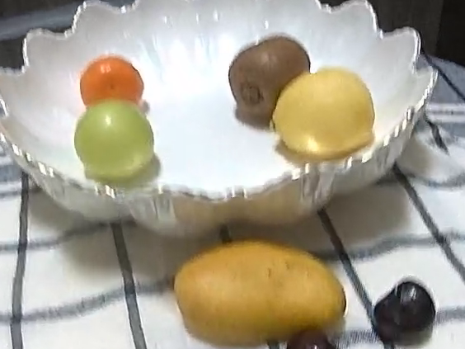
Between the yellow mango seen at <238, 292> and the green fruit seen at <115, 135>, the one that comes first in depth is the yellow mango.
By my estimate, the lemon seen at <325, 109> is 28.3 centimetres from the camera.
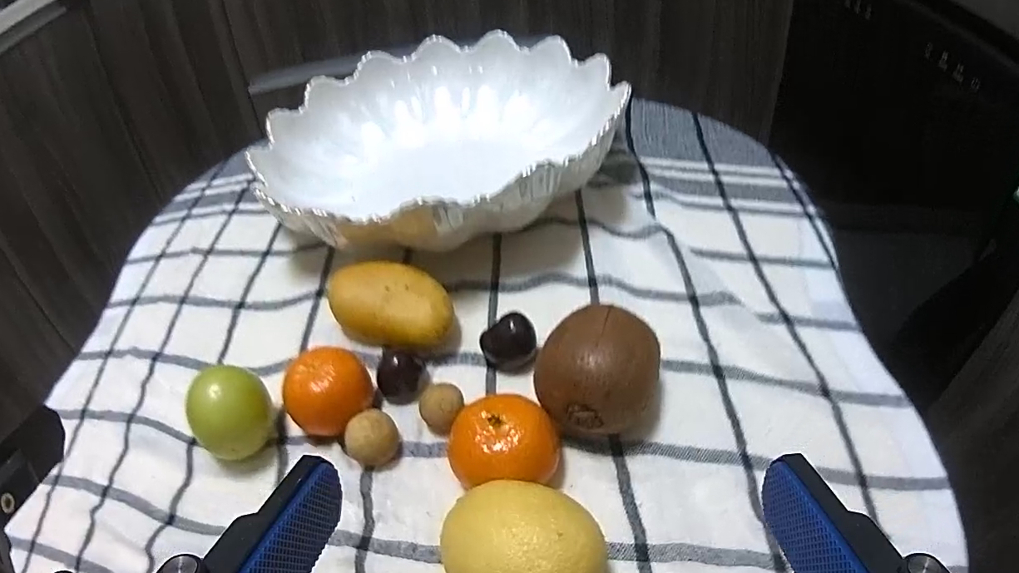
Between the white scalloped bowl and the dark cherry seen at <508, 342>, the one that comes first in depth is the dark cherry.
By my estimate, the brown kiwi is 20.8 centimetres from the camera.
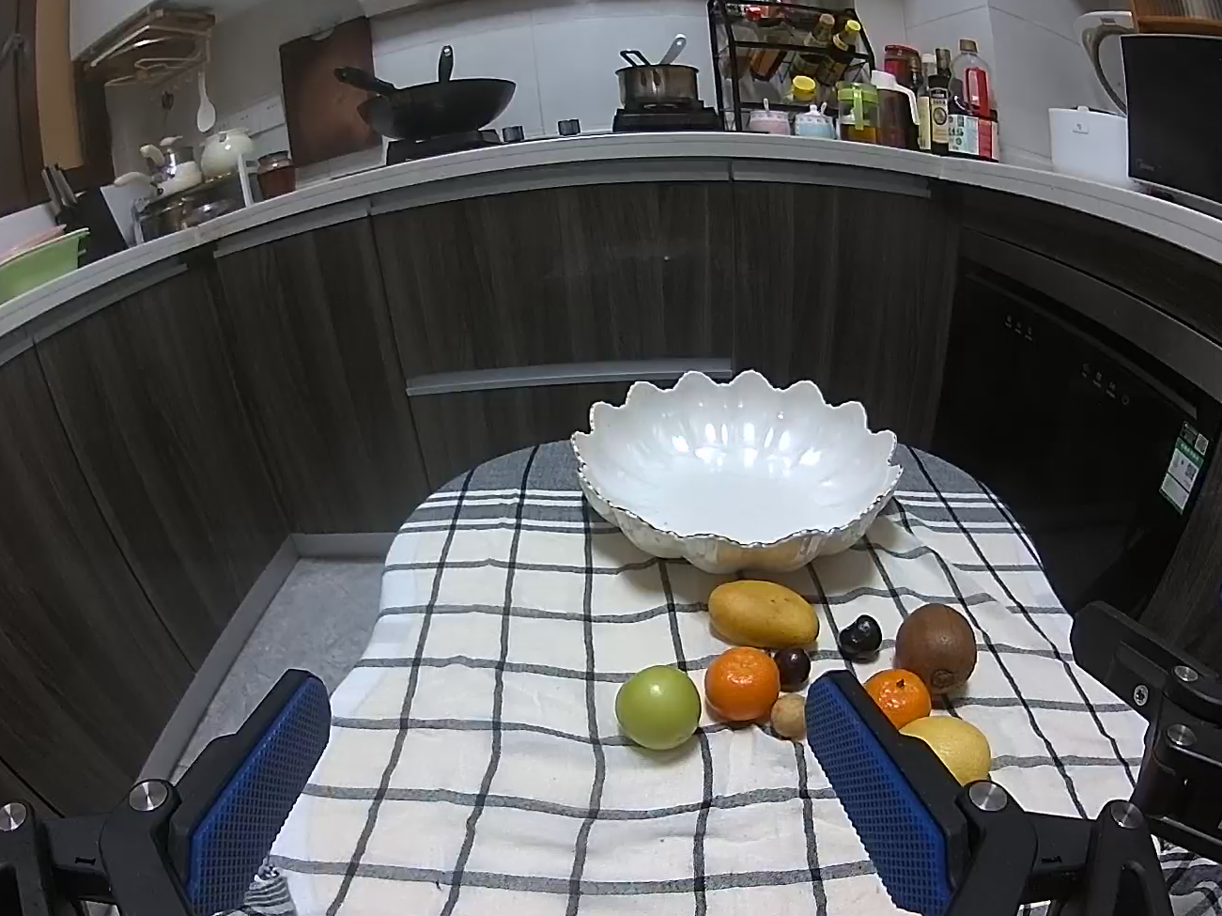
Between the white scalloped bowl and the green apple, the one that comes first in depth is the green apple.
By my estimate, the kiwi seen at <936, 641> is 29.3 centimetres from the camera.
